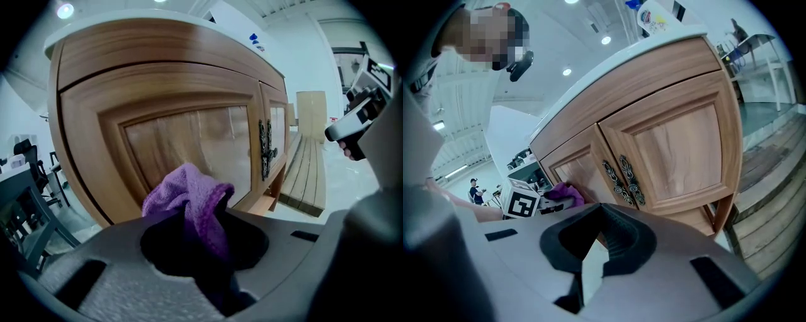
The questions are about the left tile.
(1) camera to the handles at (268, 150) distance pls
A: 1.7 in
B: 3.5 in
C: 14.9 in
D: 7.2 in
Solution: D
(2) Along the viewing direction, how far away is point (159, 182)?
A: 1.9 in
B: 3.6 in
Solution: B
(3) distance from point (141, 191) to the handles at (268, 150)?
A: 4.5 in
B: 9.2 in
C: 1.1 in
D: 2.2 in
Solution: B
(4) what depth is point (141, 191) at
A: 3.1 in
B: 11.0 in
C: 1.6 in
D: 5.8 in
Solution: A
(5) How much distance lies between point (182, 79) and point (141, 186), point to point?
A: 4.2 in
B: 2.3 in
Solution: A
(6) please estimate depth for point (182, 79)
A: 1.7 in
B: 2.9 in
C: 0.9 in
D: 0.5 in
Solution: B
(7) Pick the farther one: point (212, 71) or point (145, 94).
A: point (212, 71)
B: point (145, 94)
Solution: A
